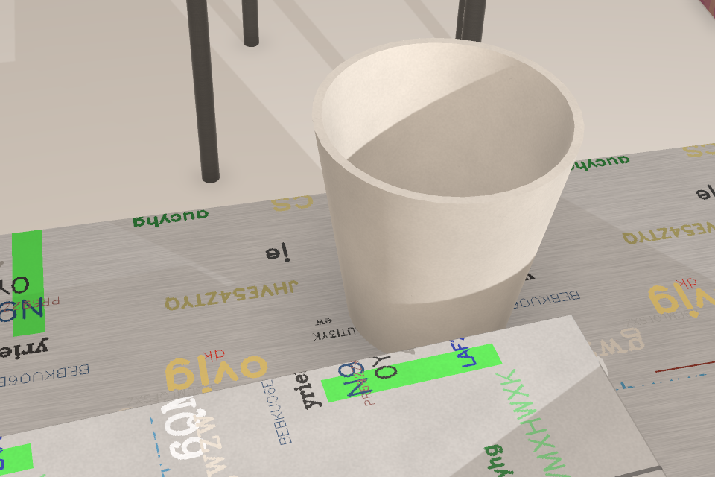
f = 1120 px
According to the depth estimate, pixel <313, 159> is 70.6 inches from the camera.
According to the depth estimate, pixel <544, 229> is 14.2 inches from the camera.
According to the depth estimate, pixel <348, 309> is 15.8 inches from the camera.
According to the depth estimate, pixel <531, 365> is 11.8 inches from the camera.
